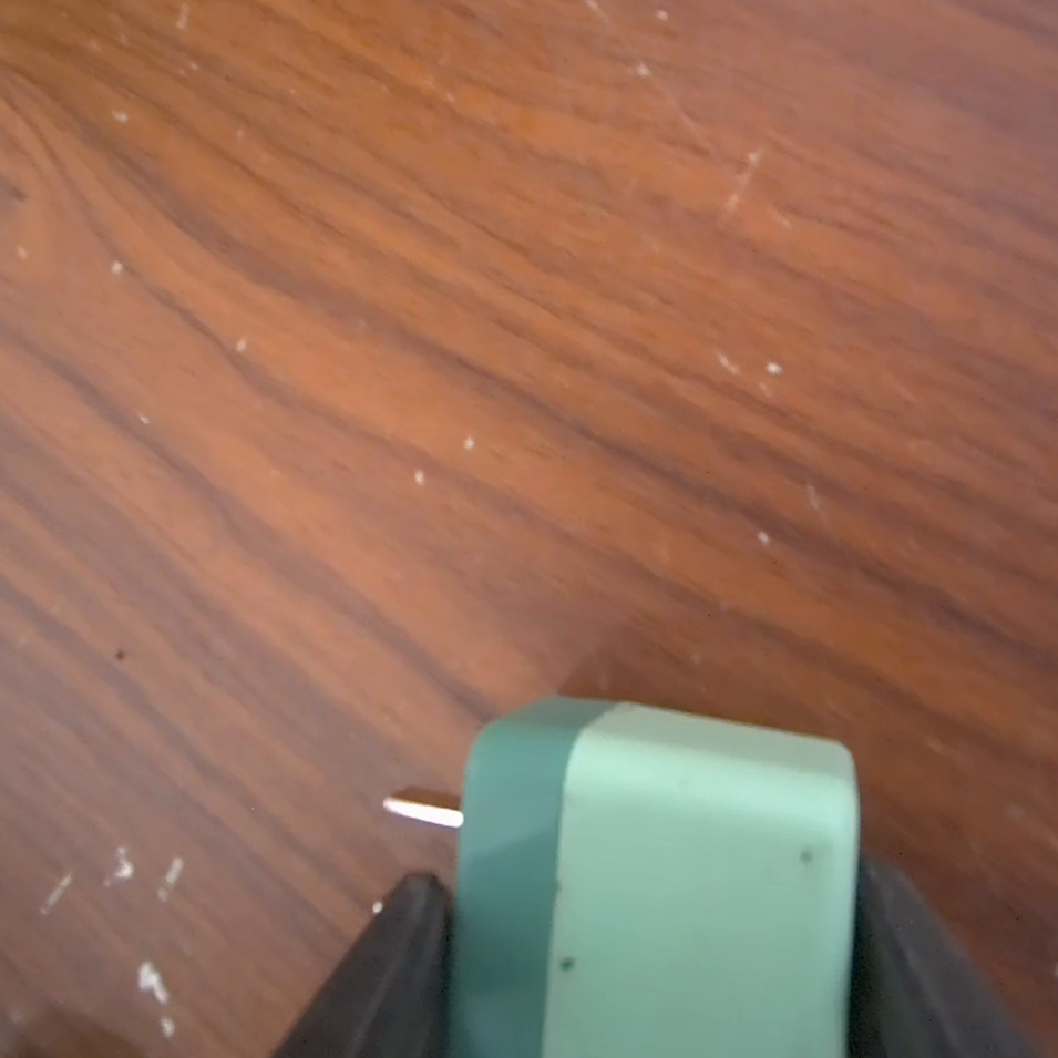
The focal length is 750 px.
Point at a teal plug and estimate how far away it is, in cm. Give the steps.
Location: (656, 834)
Edge pixels: (455, 914), (851, 941)
Size in pixels = √((851 - 455)² + (941 - 914)²) = 397 px
Real size ≈ 4.4 cm
Distance = focal length · real size / size in pixels = 750 · 4.4 / 397 = 8.3 cm
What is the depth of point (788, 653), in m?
0.112
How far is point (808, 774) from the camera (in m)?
0.083
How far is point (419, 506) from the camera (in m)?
0.129
